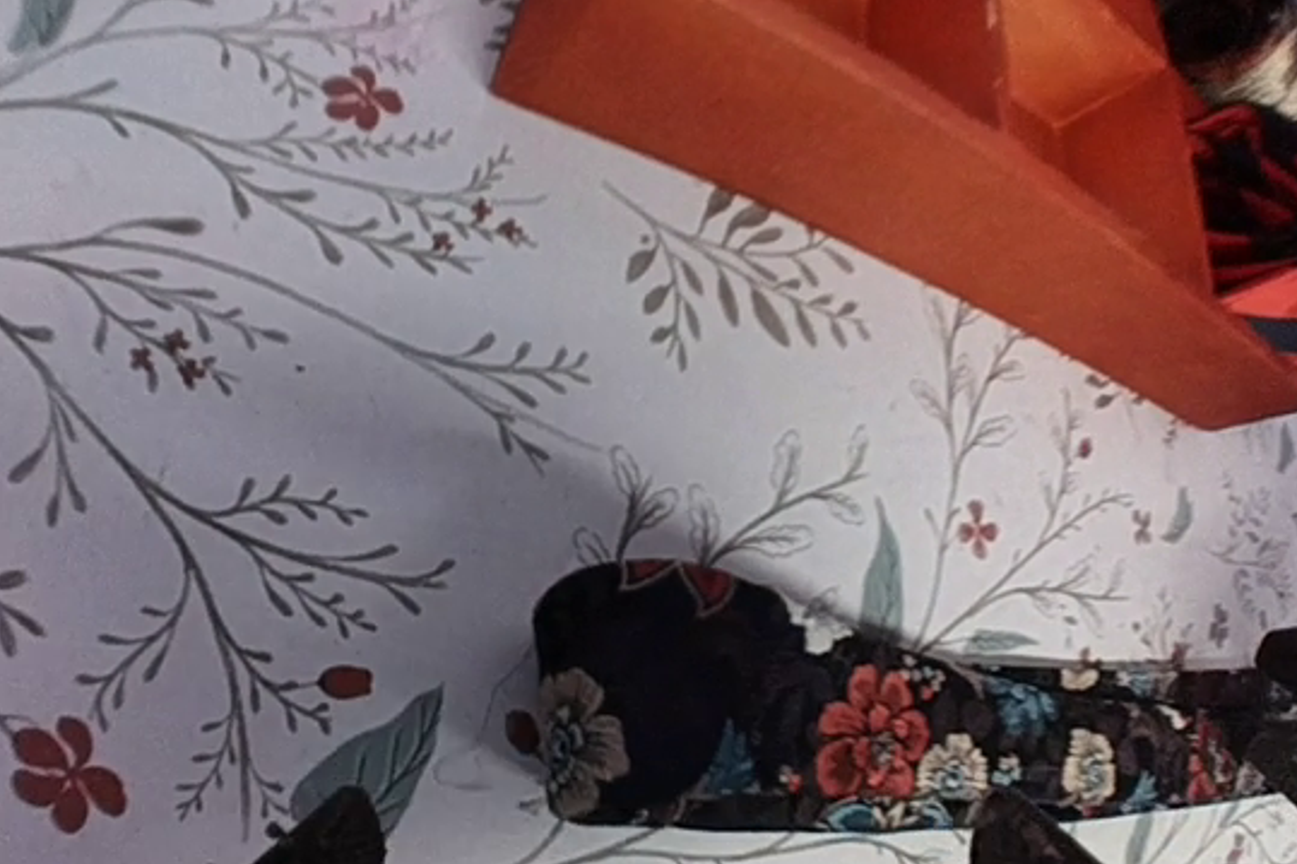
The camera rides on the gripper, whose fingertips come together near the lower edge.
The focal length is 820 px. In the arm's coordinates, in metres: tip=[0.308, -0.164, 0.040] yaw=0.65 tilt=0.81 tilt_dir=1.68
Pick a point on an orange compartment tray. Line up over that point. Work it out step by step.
Orange compartment tray: pixel (788, 54)
Where the gripper would land: (654, 825)
Offset right in the image ≈ 0.020 m
Offset up in the image ≈ 0.118 m
Image right, in the arm's axes = (cos(yaw), sin(yaw)) = (cos(0.65), sin(0.65)) = (0.796, 0.605)
Image up, in the arm's axes = (-sin(yaw), cos(yaw)) = (-0.605, 0.796)
Move = offset right · image right + offset up · image up = 0.020 · (0.796, 0.605) + 0.118 · (-0.605, 0.796) = (-0.055, 0.106) m
New position = tip + move = (0.308, -0.164) + (-0.055, 0.106) = (0.253, -0.058) m
Length of the move = √((-0.055)² + 0.106²) = 0.119 m
Lined up to begin with (within 0.02 m)? 0.119 ≥ 0.02, so no
